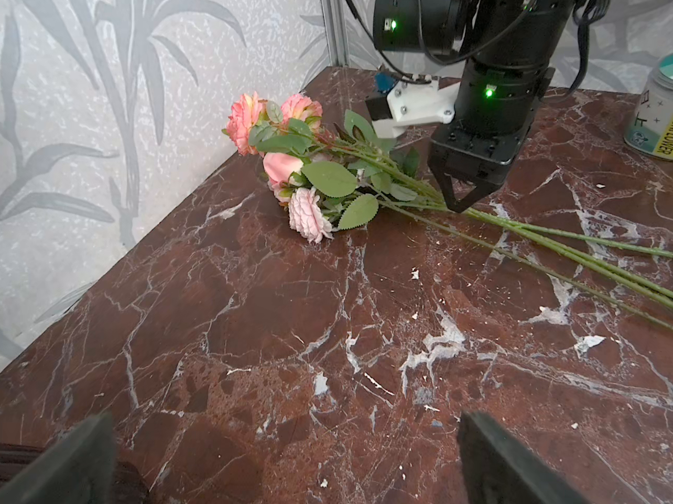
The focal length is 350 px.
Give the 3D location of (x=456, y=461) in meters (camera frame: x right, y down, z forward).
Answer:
(0.094, 0.158, 0.310)

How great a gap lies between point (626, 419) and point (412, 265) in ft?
0.681

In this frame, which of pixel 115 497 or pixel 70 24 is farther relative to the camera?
pixel 70 24

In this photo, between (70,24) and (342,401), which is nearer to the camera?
(342,401)

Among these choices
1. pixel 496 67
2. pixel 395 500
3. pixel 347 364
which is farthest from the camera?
pixel 347 364

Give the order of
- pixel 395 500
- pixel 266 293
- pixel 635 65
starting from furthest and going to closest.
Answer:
pixel 635 65 → pixel 266 293 → pixel 395 500

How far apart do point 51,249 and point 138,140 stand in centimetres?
19.3

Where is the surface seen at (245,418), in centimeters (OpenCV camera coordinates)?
(-9.2, 15.4, 34.6)

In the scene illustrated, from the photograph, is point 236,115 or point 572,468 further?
point 236,115

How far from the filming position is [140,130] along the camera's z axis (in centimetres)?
49.7

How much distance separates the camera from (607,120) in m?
0.533

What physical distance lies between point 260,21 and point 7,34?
1.324 ft

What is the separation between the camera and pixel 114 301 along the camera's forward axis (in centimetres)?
45.9

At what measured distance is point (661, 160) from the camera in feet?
1.561

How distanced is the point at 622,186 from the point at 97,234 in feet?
2.279

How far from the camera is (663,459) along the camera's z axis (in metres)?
0.301

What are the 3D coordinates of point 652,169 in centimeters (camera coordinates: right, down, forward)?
(36.6, -9.3, 46.8)

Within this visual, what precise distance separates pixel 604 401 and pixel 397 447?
0.558ft

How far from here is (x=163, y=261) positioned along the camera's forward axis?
0.492m

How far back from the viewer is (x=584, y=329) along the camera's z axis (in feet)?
1.194

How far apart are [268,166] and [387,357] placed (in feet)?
0.860

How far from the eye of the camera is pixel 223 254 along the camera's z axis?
483mm

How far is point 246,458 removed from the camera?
32.5 centimetres
